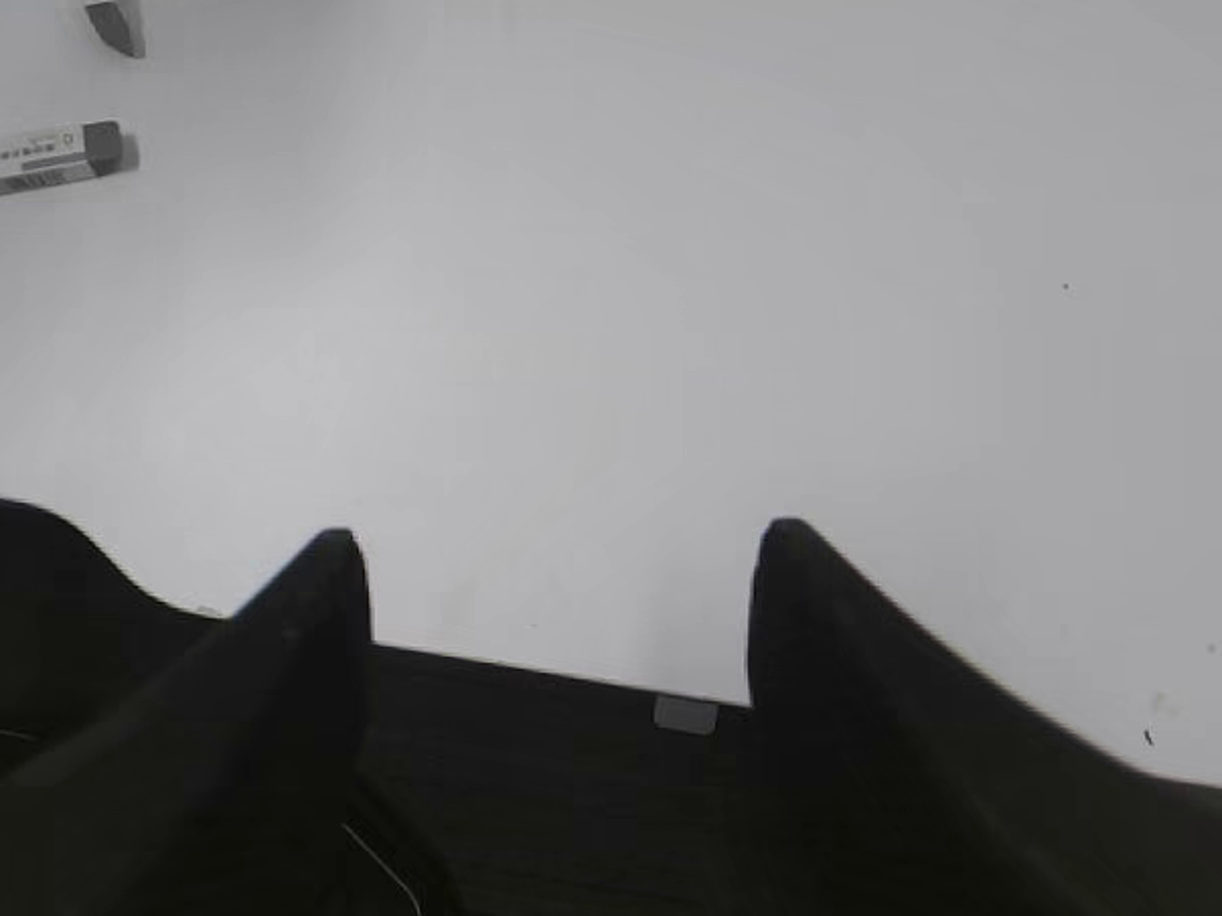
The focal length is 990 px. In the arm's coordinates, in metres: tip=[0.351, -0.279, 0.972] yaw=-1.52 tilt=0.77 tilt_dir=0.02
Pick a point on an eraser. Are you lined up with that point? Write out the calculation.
Eraser: at (37, 157)
Where the gripper would land, going straight down: (540, 688)
Error right in the image: about -0.167 m
Error up in the image: about 0.170 m
Image right, in the arm's axes = (cos(yaw), sin(yaw)) = (cos(-1.52), sin(-1.52)) = (0.051, -0.999)
Image up, in the arm's axes = (-sin(yaw), cos(yaw)) = (0.999, 0.051)
Move = error right * image right + error up * image up = -0.167 * (0.051, -0.999) + 0.170 * (0.999, 0.051) = (0.161, 0.176) m
Target = tip + move = (0.351, -0.279) + (0.161, 0.176) = (0.512, -0.103) m
Distance to move = sqrt(0.161^2 + 0.176^2) = 0.239 m
Lined up (within 0.02 m)? 0.239 >= 0.02, so no
